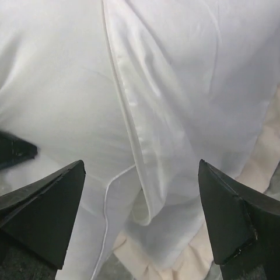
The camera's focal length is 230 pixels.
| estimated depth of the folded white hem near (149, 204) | 21.3 cm |
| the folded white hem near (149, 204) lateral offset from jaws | 0.7 cm right |
